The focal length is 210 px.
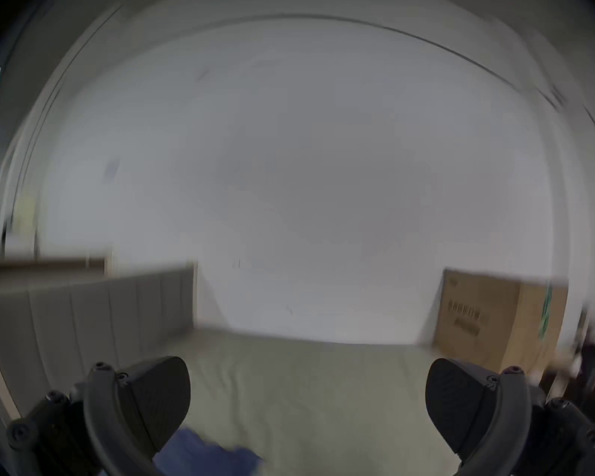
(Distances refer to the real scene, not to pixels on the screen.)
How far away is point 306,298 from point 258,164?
0.838 metres

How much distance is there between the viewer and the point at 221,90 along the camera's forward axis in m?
1.327

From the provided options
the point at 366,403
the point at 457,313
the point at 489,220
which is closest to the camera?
the point at 366,403

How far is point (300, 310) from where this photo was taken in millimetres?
1141

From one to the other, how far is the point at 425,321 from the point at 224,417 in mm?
1182

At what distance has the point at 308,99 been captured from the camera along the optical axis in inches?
49.26

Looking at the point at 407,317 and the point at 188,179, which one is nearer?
the point at 407,317

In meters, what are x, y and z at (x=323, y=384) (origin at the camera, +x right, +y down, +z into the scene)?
(0.090, 0.552, 0.670)

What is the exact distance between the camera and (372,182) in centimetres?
116.8

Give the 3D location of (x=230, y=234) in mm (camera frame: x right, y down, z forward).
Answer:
(-397, -23, 1216)

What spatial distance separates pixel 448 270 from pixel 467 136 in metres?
1.026

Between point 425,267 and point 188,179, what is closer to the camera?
point 425,267

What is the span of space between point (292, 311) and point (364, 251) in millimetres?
528

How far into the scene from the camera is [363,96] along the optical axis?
1.217 metres

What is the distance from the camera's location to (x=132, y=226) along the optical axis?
1294 millimetres

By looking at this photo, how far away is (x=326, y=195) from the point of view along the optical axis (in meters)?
1.187

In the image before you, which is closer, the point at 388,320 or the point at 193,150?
the point at 388,320

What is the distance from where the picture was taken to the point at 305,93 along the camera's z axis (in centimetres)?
125.8

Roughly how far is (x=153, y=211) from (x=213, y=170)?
1.736 feet

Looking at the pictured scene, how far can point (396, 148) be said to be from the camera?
117.0 cm

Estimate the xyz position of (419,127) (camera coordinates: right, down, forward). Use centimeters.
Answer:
(80.7, -77.4, 116.4)

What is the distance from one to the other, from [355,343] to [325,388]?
0.506 metres

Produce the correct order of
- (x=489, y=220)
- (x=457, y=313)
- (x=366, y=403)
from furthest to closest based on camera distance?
1. (x=489, y=220)
2. (x=457, y=313)
3. (x=366, y=403)
